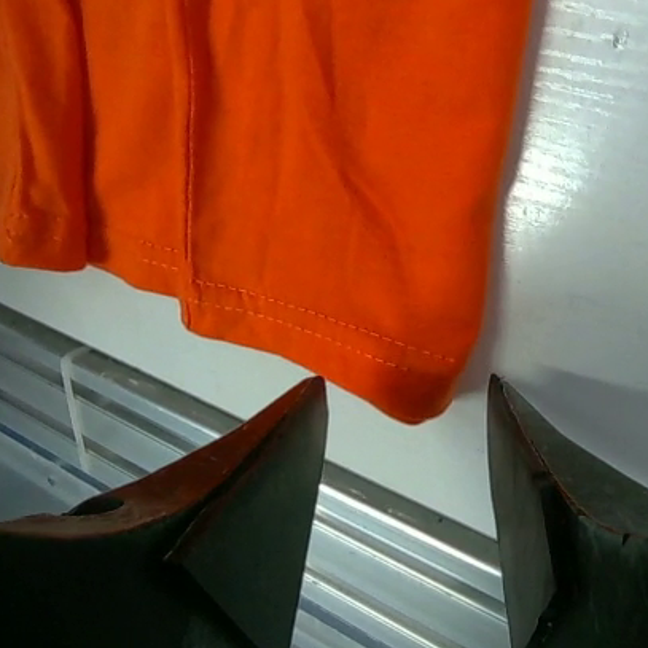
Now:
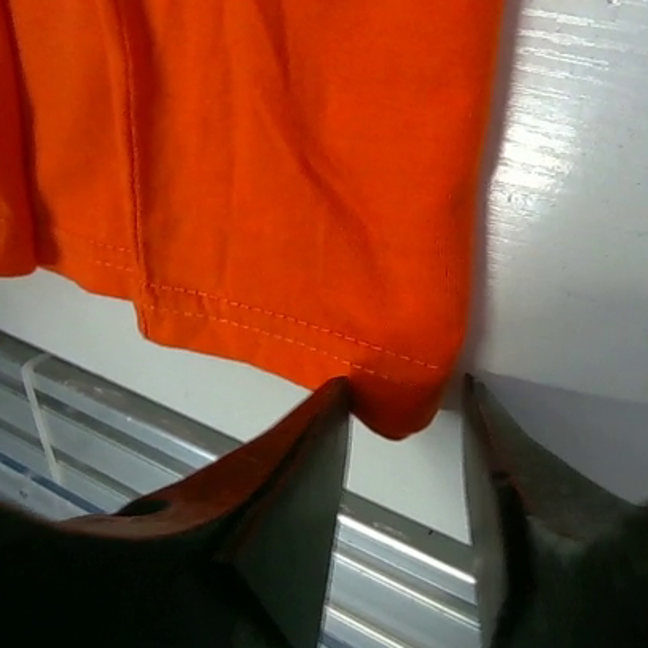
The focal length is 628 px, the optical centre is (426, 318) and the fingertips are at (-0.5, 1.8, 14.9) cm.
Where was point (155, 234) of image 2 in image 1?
[202, 235]
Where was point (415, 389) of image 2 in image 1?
[432, 382]
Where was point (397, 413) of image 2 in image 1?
[415, 404]
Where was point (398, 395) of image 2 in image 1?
[417, 387]
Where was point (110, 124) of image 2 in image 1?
[169, 136]
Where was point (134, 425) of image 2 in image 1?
[165, 415]
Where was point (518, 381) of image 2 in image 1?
[529, 376]
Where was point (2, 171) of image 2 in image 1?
[64, 174]
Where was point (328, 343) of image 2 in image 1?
[354, 338]
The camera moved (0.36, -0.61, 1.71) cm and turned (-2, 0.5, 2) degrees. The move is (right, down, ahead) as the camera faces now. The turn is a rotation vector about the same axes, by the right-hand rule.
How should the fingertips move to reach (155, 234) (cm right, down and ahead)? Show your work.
Match in image 1: (202, 235)
Lens distortion: small
With the camera's turn undone = (202, 235) rotated by (2, -0.5, -2) degrees = (191, 220)
Disparity in x = 191 - 155 = 36 px
Pixels from centre = 191 - 426 = -235 px
Depth = (focal length × move right - pixels from centre × move ahead) / disparity = (628 × 0.36 - (-235) × 1.71) / 36 = (226.08 - (-401.85)) / 36 = 627.93 / 36 = 17.4 cm
Right of the camera = (x - centre x) × depth / focal length = (155 - 426) × 17.4 / 628 = -7.5 cm
Down from the camera = (y - centre y) × depth / focal length = (234 - 318) × 17.4 / 628 = -2.3 cm
Offset = (right, down, depth) - fingertips = (-7.5, -2.3, 17.4) - (-0.5, 1.8, 14.9) = (-7.0, -4.1, 2.5) cm
Is that point where the fingertips would close? no
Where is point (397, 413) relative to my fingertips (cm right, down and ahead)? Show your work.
Match in image 1: (415, 404)
Lens distortion: small
With the camera's turn undone = (415, 404) rotated by (2, -0.5, -2) degrees = (412, 382)
Disparity in y = 382 - 413 = -31 px
Pixels from centre = 382 - 318 = 64 px
Depth = (focal length × move down - pixels from centre × move ahead) / disparity = (628 × (-0.61) - 64 × 1.71) / (-31) = (-383.08 - 109.44) / (-31) = -492.52 / (-31) = 15.9 cm
Right of the camera = (x - centre x) × depth / focal length = (397 - 426) × 15.9 / 628 = -0.7 cm
Down from the camera = (y - centre y) × depth / focal length = (413 - 318) × 15.9 / 628 = 2.4 cm
Offset = (right, down, depth) - fingertips = (-0.7, 2.4, 15.9) - (-0.5, 1.8, 14.9) = (-0.2, 0.6, 1.0) cm
Is that point where the fingertips would close? maybe
